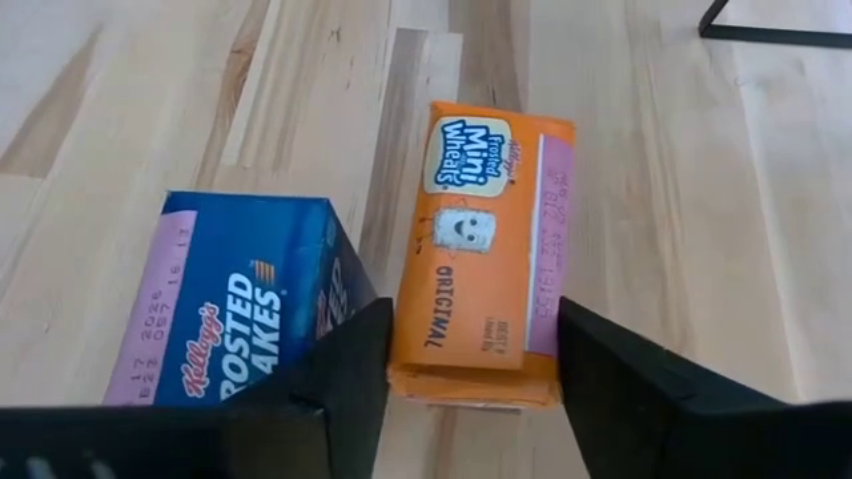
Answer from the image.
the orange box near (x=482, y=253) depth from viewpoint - 3.8 inches
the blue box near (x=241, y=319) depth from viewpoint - 3.6 inches
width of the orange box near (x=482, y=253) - 1.4 inches
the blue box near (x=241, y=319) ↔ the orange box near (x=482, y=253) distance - 2.1 inches
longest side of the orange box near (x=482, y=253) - 2.8 inches
